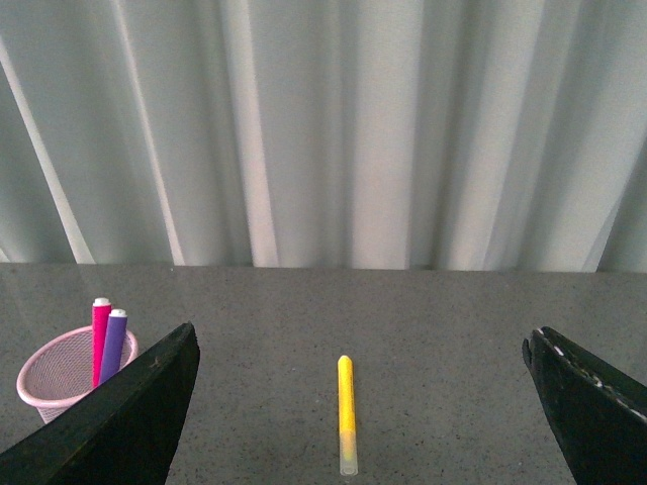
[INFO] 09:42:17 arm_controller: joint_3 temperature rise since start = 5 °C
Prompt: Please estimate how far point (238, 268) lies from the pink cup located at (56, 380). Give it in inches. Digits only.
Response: 12.9

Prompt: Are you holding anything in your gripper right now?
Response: No, nothing is between your gripper's fingers.

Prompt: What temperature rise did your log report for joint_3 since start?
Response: The log reported a rise of 5 °C for joint_3.

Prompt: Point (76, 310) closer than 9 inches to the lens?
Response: No.

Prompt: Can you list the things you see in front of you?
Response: There is a pink mesh cup with a pink and a purple marker in it, a yellow marker on a dark grey surface, a pale grey curtain, and two black gripper fingers.

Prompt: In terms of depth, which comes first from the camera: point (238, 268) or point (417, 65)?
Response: point (417, 65)

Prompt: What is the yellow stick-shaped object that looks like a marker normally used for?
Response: A marker is normally used for writing or drawing.

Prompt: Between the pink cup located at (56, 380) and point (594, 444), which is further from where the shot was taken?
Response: pink cup located at (56, 380)

